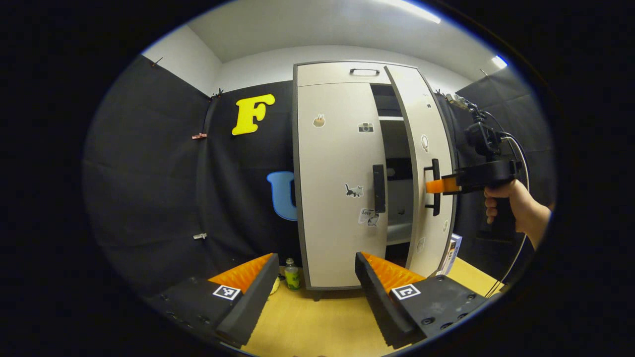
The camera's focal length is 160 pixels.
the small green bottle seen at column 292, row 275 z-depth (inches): 23.3
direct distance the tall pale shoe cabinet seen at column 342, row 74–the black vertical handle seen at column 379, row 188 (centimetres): 47.4
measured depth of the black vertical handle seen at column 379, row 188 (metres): 0.402
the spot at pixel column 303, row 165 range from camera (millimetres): 463
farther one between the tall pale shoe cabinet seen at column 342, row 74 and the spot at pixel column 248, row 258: spot at pixel column 248, row 258
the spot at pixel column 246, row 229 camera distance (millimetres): 882
